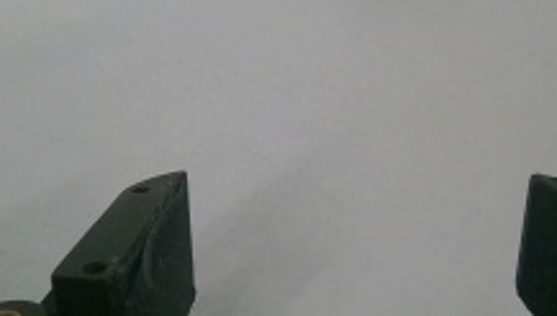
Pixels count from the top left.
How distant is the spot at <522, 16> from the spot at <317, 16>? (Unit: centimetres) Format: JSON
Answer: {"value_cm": 10.8}
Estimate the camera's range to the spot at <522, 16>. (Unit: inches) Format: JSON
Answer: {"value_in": 10.1}
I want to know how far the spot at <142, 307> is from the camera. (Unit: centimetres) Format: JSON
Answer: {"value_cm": 7.5}
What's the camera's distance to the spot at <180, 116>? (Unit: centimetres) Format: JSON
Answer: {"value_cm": 16.7}
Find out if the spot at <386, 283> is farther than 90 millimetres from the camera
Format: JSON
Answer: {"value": true}
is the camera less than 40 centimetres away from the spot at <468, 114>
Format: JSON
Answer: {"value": true}
